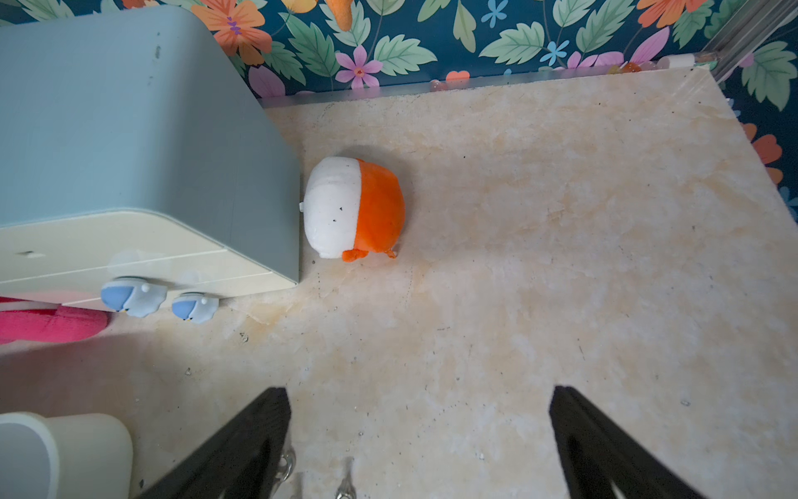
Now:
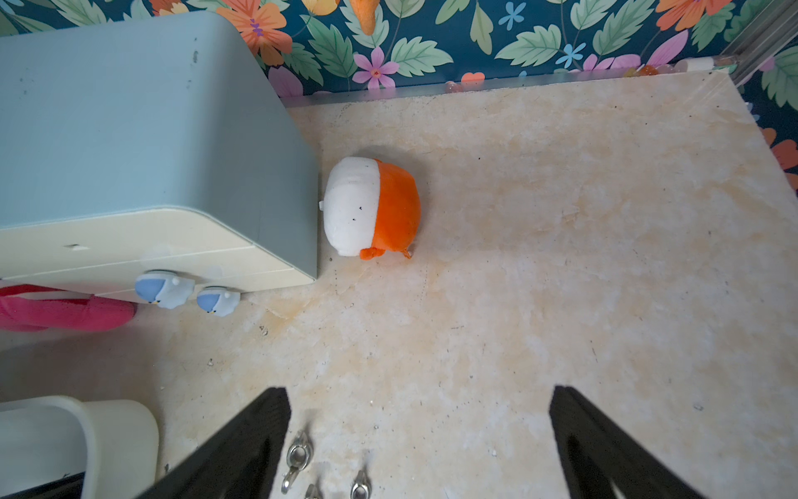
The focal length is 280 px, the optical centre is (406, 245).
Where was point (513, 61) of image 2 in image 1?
[497, 59]
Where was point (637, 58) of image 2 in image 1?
[620, 55]
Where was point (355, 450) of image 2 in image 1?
[339, 458]
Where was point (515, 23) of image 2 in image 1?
[498, 20]
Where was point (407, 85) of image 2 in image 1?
[391, 84]
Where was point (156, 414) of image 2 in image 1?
[130, 427]
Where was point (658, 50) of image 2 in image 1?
[640, 47]
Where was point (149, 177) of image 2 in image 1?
[105, 178]
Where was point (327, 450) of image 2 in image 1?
[310, 459]
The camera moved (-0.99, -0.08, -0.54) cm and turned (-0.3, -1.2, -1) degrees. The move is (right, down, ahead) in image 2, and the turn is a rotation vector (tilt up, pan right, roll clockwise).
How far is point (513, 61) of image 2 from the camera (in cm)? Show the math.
In image 1: (497, 59)
Lens distortion: small, but non-square pixels can throw off triangulation
Depth by eye ≈ 37.0 cm
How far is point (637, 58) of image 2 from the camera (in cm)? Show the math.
In image 1: (620, 55)
Lens distortion: small, but non-square pixels can throw off triangulation
Depth by eye ≈ 37.7 cm
